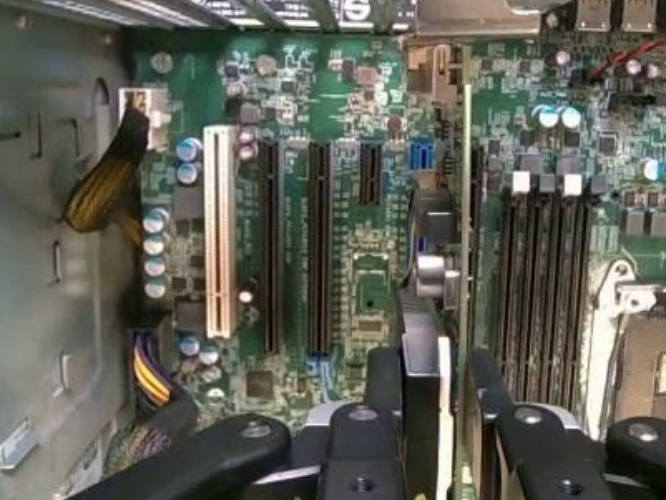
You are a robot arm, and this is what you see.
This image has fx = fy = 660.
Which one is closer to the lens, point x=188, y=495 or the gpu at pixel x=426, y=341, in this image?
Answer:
Point x=188, y=495.
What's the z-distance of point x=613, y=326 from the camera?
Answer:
10.9in.
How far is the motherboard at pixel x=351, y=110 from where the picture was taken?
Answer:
10.4in.
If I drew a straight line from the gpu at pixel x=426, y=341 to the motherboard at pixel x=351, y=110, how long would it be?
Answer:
5.6in.
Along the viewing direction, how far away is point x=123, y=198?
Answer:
10.5in.
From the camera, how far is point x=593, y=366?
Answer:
11.1in.
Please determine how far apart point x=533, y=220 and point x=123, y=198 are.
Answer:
6.6in.
